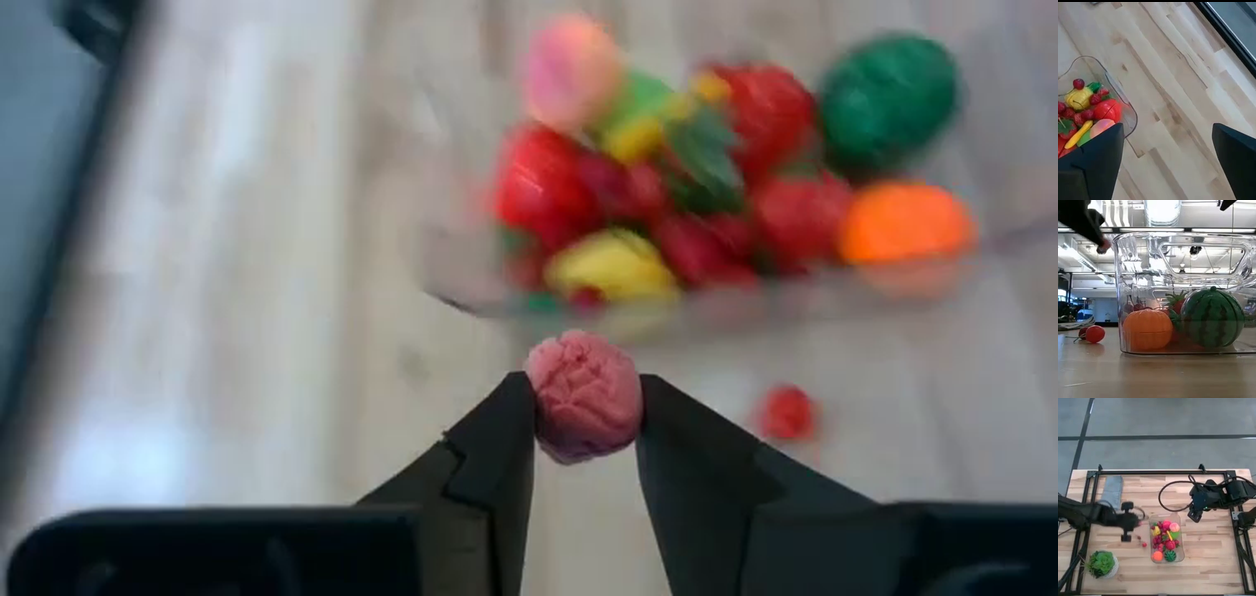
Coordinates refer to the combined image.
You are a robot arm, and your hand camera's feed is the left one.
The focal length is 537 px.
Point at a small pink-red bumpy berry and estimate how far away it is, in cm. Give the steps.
Location: (582, 394)
Edges: (575, 332), (596, 457)
Span in pixels = sqrt((596 - 575)^2 + (457 - 332)^2) = 127 px
Physical span ≈ 2.4 cm
Distance = focal length * physical span / span in pixels = 537 * 2.4 / 127 = 10.1 cm
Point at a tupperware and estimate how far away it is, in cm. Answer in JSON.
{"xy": [497, 283], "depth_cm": 30.8}
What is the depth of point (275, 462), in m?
0.302
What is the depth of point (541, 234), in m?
0.272
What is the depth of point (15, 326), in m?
0.363
